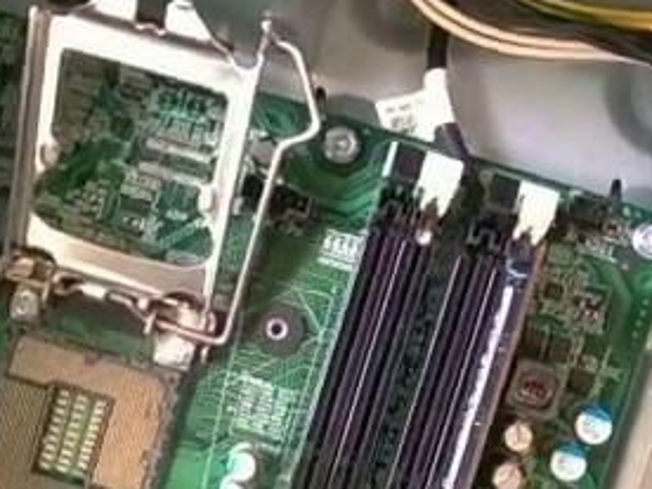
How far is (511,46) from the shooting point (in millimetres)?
215

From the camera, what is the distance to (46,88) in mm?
197

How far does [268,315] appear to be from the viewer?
0.210 m

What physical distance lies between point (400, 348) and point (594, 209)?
0.052 metres

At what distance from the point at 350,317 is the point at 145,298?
0.045m

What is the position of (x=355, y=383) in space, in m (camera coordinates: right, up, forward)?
(0.007, -0.031, 0.203)

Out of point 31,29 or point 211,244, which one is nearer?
point 31,29

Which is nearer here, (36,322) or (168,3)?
(168,3)

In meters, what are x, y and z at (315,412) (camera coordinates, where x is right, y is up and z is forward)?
(-0.002, -0.037, 0.203)

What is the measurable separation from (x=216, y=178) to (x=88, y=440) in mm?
67

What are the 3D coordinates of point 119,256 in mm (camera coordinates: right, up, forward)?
(-45, -3, 204)

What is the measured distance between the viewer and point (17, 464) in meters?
0.208

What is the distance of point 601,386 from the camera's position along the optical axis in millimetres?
207

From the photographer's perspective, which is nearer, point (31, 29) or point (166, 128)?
point (31, 29)

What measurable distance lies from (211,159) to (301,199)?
0.97 inches

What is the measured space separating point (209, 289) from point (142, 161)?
0.036m

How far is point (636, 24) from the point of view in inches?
8.31

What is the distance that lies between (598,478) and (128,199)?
124mm

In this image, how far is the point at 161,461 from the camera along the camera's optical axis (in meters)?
0.209

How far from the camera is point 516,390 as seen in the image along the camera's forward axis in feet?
0.656

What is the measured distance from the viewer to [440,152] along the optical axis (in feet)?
0.683
